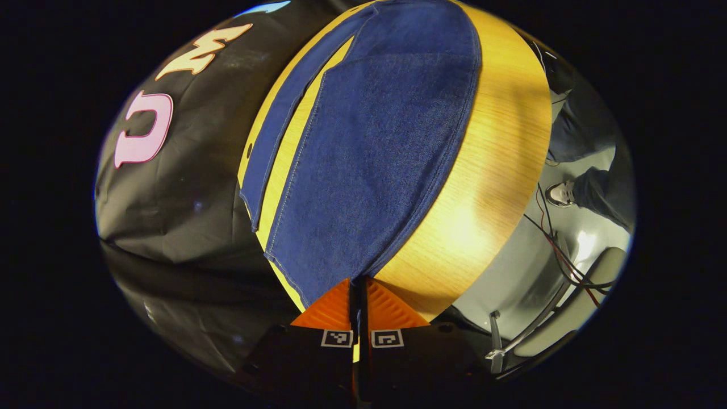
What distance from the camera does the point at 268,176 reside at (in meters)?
0.298

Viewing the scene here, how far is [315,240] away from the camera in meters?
0.184

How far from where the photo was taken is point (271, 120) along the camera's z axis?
1.072 feet

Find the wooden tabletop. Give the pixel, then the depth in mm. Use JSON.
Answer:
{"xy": [494, 170], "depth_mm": 79}

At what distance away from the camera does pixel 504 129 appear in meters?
0.072

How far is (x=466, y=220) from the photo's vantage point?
0.092 m

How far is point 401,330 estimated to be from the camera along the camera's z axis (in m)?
0.062

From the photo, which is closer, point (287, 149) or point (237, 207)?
point (287, 149)

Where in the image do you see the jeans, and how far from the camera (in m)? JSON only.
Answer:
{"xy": [364, 153], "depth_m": 0.142}

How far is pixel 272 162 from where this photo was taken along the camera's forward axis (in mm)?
288

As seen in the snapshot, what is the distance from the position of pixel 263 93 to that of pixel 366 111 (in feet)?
1.915

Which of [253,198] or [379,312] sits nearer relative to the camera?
[379,312]

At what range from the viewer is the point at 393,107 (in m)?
0.121

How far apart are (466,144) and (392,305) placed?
117mm

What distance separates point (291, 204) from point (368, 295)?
16.2 centimetres

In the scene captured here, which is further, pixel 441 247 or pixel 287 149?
pixel 287 149

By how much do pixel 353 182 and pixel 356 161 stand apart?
20 millimetres

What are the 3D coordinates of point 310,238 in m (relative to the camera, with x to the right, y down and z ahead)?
(-0.057, 0.038, 0.189)

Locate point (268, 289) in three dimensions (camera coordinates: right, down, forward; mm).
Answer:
(-325, 319, 505)
